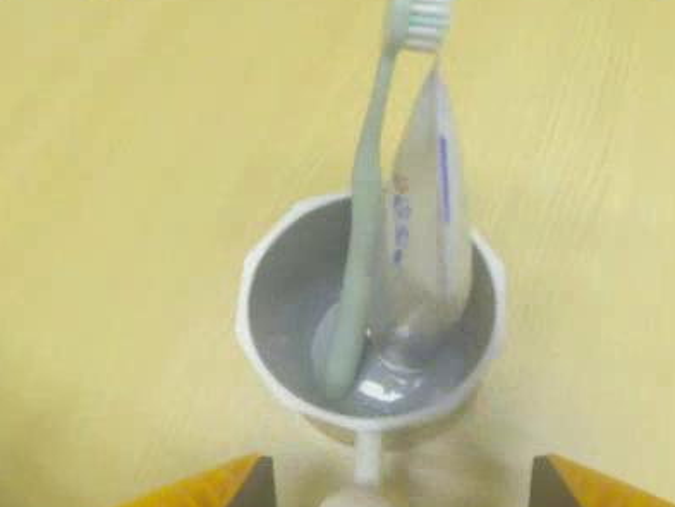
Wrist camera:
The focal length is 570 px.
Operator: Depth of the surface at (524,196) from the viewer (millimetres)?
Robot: 269mm.
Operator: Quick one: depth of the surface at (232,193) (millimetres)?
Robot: 291mm.
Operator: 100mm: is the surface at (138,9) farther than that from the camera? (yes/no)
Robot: Yes.
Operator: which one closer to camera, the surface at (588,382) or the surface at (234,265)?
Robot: The surface at (588,382).
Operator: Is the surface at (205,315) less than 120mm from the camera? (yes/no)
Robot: No.
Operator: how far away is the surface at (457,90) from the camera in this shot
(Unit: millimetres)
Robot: 301mm.
